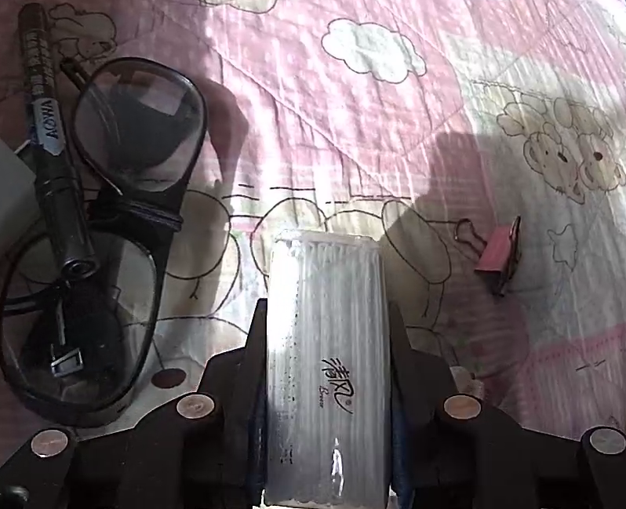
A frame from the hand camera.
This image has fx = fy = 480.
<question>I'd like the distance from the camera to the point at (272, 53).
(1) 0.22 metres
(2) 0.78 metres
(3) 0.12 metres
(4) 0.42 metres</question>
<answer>1</answer>
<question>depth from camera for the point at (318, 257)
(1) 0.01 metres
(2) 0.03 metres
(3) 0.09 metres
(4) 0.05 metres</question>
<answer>3</answer>
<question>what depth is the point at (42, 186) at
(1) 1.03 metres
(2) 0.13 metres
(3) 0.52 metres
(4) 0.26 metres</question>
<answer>2</answer>
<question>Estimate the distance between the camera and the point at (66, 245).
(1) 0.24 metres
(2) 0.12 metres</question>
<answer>2</answer>
